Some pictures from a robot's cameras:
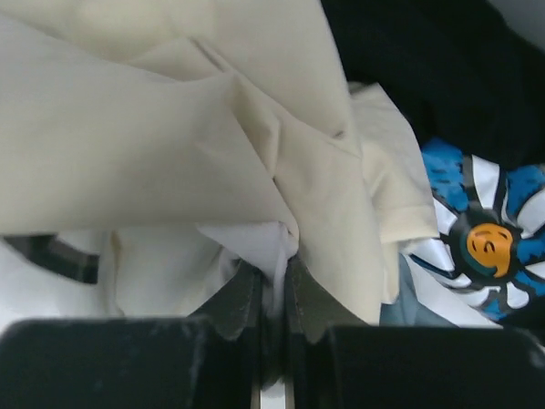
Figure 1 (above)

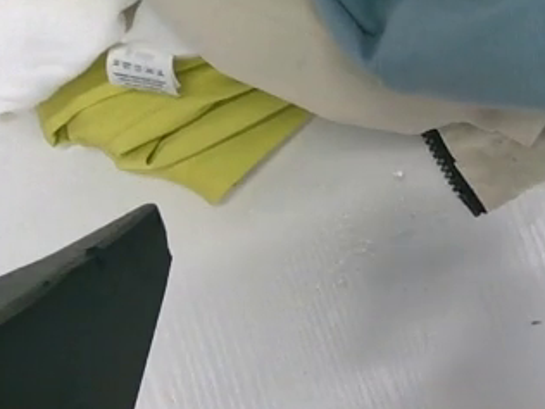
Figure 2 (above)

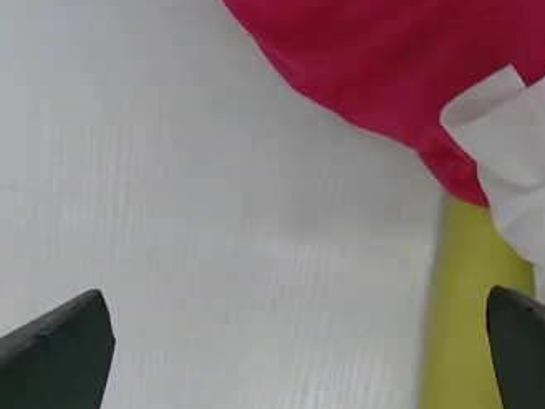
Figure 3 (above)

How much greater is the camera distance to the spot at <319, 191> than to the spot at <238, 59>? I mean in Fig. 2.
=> 69 millimetres.
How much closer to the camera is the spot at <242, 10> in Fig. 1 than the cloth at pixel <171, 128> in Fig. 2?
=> 123 millimetres.
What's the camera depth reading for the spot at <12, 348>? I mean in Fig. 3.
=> 105 millimetres.
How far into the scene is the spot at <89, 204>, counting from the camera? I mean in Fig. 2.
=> 343 millimetres.
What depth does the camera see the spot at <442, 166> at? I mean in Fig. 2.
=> 290 millimetres.
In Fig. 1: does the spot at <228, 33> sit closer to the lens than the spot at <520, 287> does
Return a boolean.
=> True
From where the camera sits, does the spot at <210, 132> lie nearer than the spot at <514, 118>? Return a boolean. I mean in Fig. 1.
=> True
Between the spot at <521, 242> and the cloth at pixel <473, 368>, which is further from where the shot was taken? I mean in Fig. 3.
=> The cloth at pixel <473, 368>.
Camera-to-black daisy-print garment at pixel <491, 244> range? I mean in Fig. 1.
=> 278 millimetres.
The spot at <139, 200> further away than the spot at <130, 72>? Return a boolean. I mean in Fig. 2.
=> True
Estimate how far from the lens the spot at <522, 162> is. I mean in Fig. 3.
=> 229 millimetres.
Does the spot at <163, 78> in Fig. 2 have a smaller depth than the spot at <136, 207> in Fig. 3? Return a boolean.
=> True
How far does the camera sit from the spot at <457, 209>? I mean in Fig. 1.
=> 274 millimetres.
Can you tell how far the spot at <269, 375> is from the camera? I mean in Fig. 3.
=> 323 millimetres.
